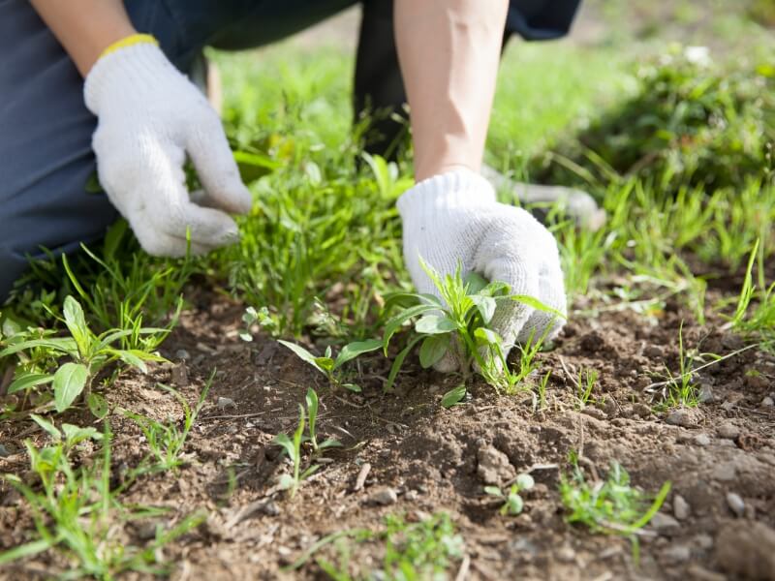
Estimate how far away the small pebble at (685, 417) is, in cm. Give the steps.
Endpoints: (665, 415), (701, 419)
True span: about 2.4 cm
Span in pixels = sqrt((701 - 665)^2 + (419 - 415)^2) = 36 px
Focal length: about 960 px
Distance = focal length * true span / span in pixels = 960 * 2.4 / 36 = 64.0 cm
